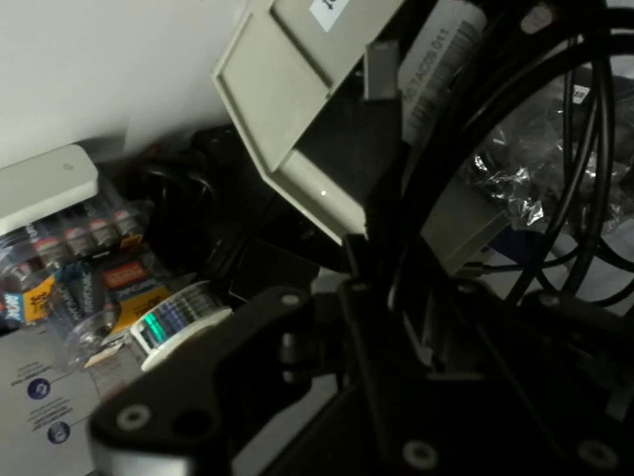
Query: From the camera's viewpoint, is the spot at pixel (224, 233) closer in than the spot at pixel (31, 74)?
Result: Nope.
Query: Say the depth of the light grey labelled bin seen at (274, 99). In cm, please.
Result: The light grey labelled bin seen at (274, 99) sits about 20.9cm away.
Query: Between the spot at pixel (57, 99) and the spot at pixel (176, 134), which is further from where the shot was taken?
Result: I'd go with the spot at pixel (176, 134).
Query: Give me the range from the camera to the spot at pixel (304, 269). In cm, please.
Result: Roughly 36.0cm.
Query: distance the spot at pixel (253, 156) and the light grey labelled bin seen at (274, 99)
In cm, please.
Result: I get 2.8cm.
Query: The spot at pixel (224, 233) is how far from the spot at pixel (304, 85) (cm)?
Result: 19.8cm or so.
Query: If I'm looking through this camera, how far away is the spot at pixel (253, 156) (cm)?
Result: That's 22.2cm.
